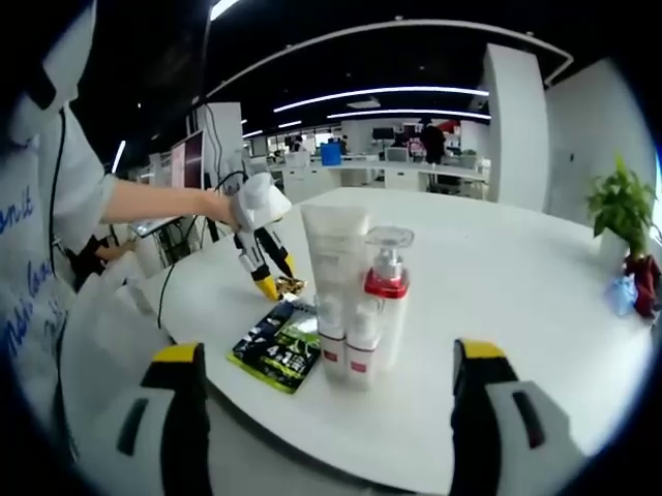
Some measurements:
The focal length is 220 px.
What is the true 3D distance from the pouch at (279, 346) to the point at (387, 101), in inches? Use a full sentence.
Taking depth into account, the pouch at (279, 346) and the point at (387, 101) are 225.5 in apart.

What is the true 3D distance from the tube at (335, 274) to the pump bottle at (383, 300), in inches? Use a full sentence.
Taking depth into account, the tube at (335, 274) and the pump bottle at (383, 300) are 1.9 in apart.

What is the true 3D distance from the point at (182, 153) to the gold sachet at (293, 283), in inches? Use a full sentence.
Taking depth into account, the point at (182, 153) and the gold sachet at (293, 283) are 27.4 in apart.

What is the true 3D distance from the point at (327, 181) to the point at (296, 392), in inches? Use a full sentence.
Taking depth into account, the point at (327, 181) and the point at (296, 392) are 110.9 in apart.

What is the true 3D distance from the point at (465, 262) to the point at (430, 348), in inches? Use a full sentence.
Taking depth into account, the point at (465, 262) and the point at (430, 348) are 10.3 in apart.

Depth estimate for the pump bottle at (383, 300), please. [inches] Use a full sentence.
From where the picture was taken, the pump bottle at (383, 300) is about 6.6 in away.

